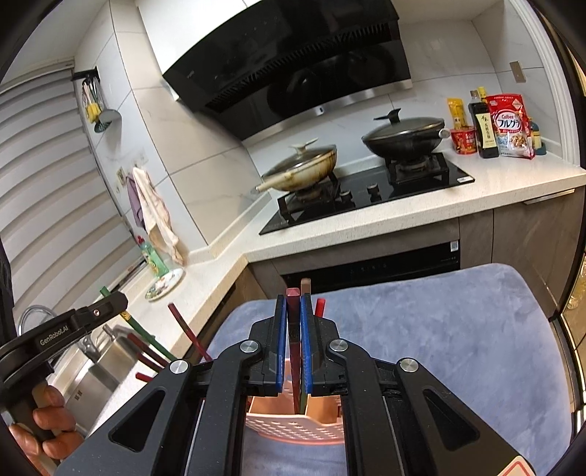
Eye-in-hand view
<question>If you measured straight from the surface at <147, 326> to the blue-grey cloth seen at <440, 330> with a ruler, what would you get in inches? Return JSON.</question>
<answer>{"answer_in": 29.9}</answer>
<question>What is the distance between the camera and the surface at <203, 386> in inches? Return JSON.</question>
<answer>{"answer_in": 2.4}</answer>
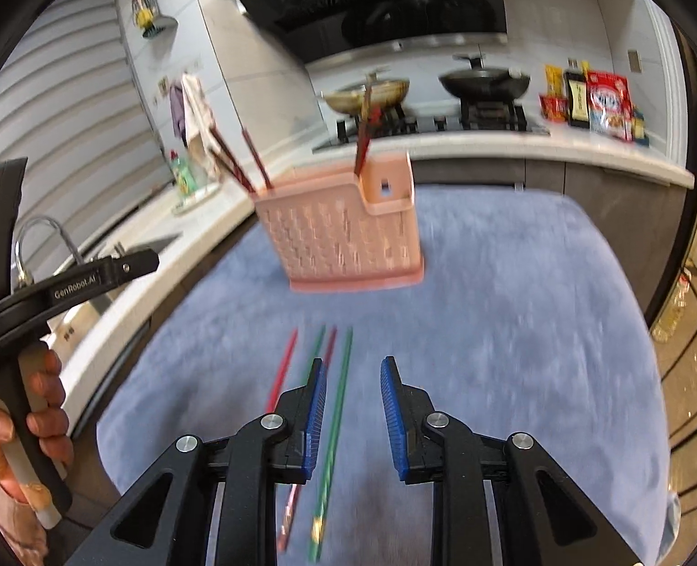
<question>If you measured straight from the blue cloth seen at <510, 310> to the pink perforated utensil holder seen at <342, 237> with a ruler, what would you get in inches? Return JSON.</question>
<answer>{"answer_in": 8.1}</answer>
<question>What is the distance between the camera and the blue cloth seen at <510, 310> in inches? Return JSON.</question>
<answer>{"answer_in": 10.6}</answer>
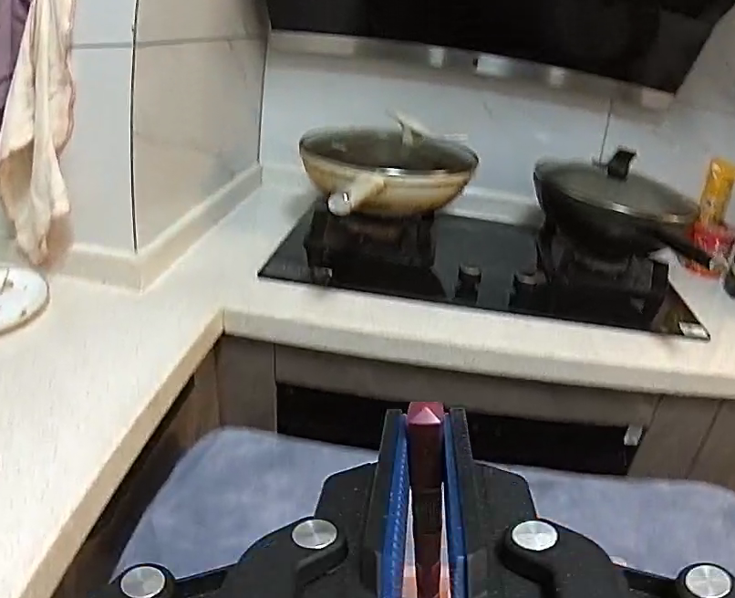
<question>If you measured straight from the table seen at <652, 518> to the black hob seen at <477, 280> with a ruler, what would you get in inches? Return JSON.</question>
<answer>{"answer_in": 18.2}</answer>
<question>What is the distance between the camera and the white counter seen at <77, 416> in inches? Return JSON.</question>
<answer>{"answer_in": 21.4}</answer>
